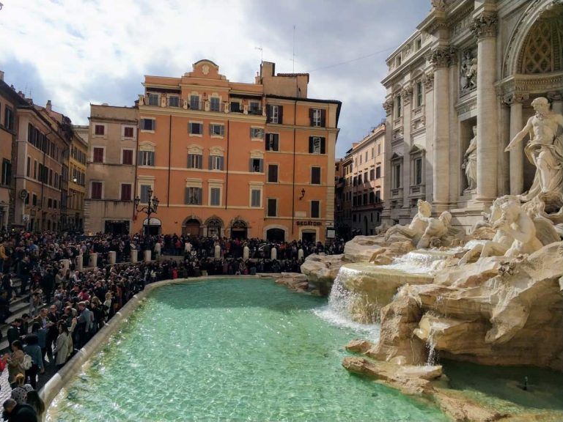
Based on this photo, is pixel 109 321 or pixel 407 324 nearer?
pixel 407 324

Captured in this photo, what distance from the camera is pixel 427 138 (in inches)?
904

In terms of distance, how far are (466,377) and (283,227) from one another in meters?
28.2

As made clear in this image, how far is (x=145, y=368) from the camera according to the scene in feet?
29.0

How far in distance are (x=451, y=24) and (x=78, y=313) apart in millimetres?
21403

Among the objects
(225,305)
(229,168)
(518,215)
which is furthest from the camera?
(229,168)

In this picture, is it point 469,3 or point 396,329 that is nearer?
point 396,329

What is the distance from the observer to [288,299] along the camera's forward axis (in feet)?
55.6

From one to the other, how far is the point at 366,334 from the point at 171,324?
5664mm

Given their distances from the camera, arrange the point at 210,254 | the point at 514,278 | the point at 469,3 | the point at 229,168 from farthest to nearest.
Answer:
the point at 229,168 > the point at 210,254 > the point at 469,3 > the point at 514,278

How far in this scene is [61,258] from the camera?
60.8 ft

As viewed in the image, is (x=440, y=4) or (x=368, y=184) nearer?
(x=440, y=4)

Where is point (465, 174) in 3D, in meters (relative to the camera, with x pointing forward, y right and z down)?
(20.25, 8.95, -1.80)

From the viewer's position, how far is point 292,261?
80.6 feet

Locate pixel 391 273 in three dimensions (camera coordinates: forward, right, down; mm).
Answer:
(12484, 3279, 1875)

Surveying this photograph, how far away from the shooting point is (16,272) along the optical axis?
53.2 ft

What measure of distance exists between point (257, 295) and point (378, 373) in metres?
9.50

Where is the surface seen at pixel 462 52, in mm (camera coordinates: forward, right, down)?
(20891, 9046, -7946)

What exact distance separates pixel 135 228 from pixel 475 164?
25249 millimetres

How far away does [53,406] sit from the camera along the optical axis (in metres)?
7.10

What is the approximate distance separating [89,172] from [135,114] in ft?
20.6

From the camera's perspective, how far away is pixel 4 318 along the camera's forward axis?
1090cm

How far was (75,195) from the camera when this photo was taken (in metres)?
49.7
